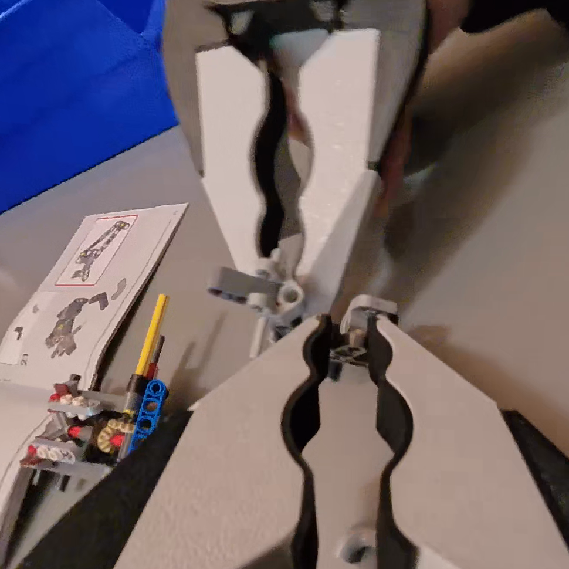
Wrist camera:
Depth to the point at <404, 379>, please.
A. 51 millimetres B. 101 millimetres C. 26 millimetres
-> B.
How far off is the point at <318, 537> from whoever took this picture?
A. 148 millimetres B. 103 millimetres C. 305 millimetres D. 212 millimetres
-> A.
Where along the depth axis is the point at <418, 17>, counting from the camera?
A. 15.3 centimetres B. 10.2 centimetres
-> A.
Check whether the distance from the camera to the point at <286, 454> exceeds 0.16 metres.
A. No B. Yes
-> A.
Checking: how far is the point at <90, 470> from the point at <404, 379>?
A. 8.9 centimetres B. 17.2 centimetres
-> B.
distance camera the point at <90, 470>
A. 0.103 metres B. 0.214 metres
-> B.
